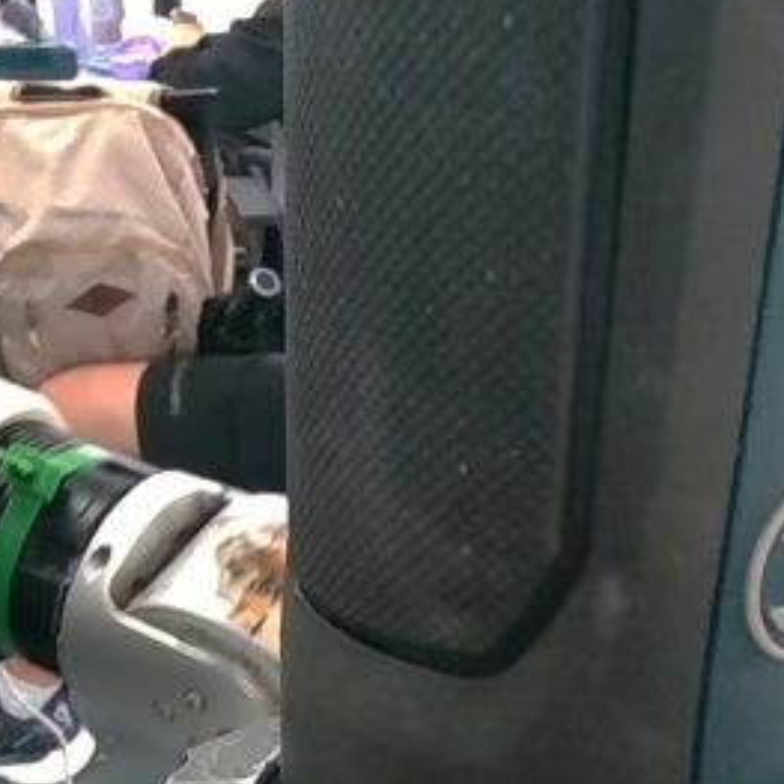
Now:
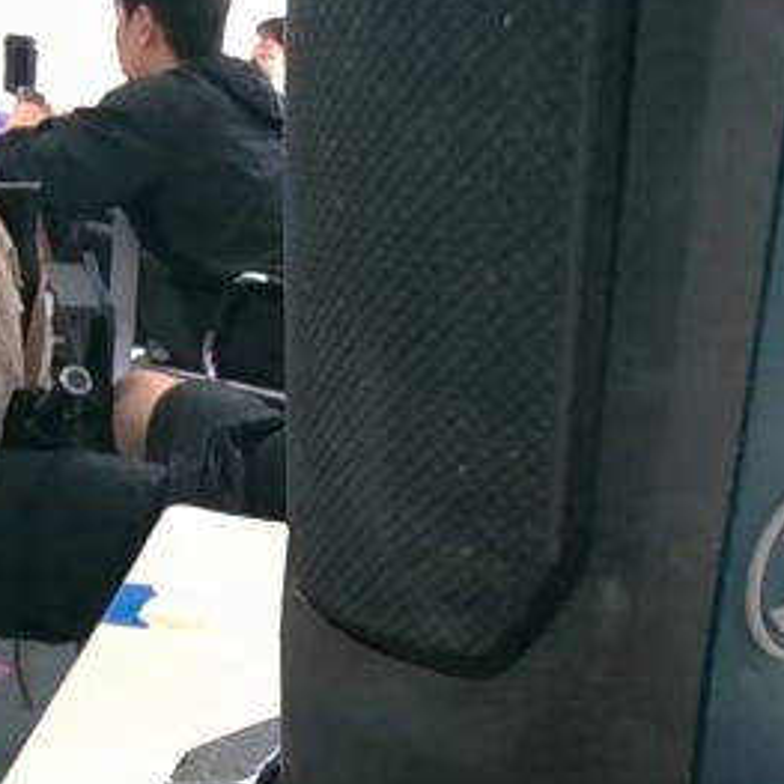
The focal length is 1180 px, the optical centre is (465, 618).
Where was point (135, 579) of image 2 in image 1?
hidden
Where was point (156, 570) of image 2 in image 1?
hidden
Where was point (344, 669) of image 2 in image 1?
on the gripper
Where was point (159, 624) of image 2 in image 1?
hidden
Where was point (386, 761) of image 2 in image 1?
on the gripper
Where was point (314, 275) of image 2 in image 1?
on the gripper
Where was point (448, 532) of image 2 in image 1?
on the gripper
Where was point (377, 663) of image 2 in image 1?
on the gripper
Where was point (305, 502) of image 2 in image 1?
on the gripper
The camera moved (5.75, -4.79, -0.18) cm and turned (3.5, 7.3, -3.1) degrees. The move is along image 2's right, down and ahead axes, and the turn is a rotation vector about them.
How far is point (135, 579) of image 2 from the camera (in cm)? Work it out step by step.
Match in image 1: hidden, so can't triangulate
Estimated depth ≈ 55.7 cm
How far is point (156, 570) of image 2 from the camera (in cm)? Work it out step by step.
Match in image 1: hidden, so can't triangulate
Estimated depth ≈ 56.8 cm
